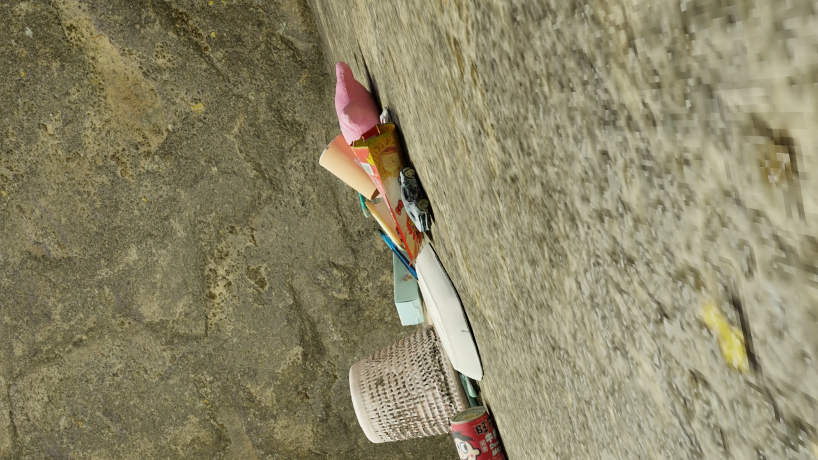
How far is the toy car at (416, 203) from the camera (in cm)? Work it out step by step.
Opposite edges: (401, 170), (428, 231)
Actual span ~ 9.6 cm
Apparent span = sqrt((428 - 401)**2 + (231 - 170)**2) = 67 px
Focal length ~ 590 px
Depth = focal length * actual span / apparent span = 590 * 9.6 / 67 = 84.5 cm
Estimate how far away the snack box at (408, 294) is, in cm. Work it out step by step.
Opposite edges: (395, 253), (409, 325)
Actual span ~ 15.8 cm
Apparent span = sqrt((409 - 395)**2 + (325 - 253)**2) = 73 px
Depth = focal length * actual span / apparent span = 590 * 15.8 / 73 = 127.7 cm
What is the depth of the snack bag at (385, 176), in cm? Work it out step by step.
Opposite edges: (364, 133), (421, 245)
Actual span ~ 19.7 cm
Apparent span = sqrt((421 - 364)**2 + (245 - 133)**2) = 126 px
Depth = focal length * actual span / apparent span = 590 * 19.7 / 126 = 92.2 cm
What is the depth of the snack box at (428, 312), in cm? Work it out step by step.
Opposite edges: (424, 283), (435, 337)
Actual span ~ 11.2 cm
Apparent span = sqrt((435 - 424)**2 + (337 - 283)**2) = 55 px
Depth = focal length * actual span / apparent span = 590 * 11.2 / 55 = 120.1 cm
